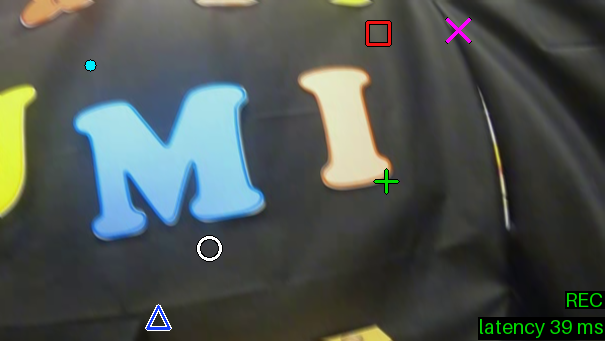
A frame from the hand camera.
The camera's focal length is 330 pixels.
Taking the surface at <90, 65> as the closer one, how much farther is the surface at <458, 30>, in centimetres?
24 cm

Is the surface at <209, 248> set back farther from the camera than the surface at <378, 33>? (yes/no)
no

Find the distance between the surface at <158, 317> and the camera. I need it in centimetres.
56 cm

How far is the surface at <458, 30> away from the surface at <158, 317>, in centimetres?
114 cm

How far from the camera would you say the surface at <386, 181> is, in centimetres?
72 cm

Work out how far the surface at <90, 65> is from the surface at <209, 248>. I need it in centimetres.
51 cm

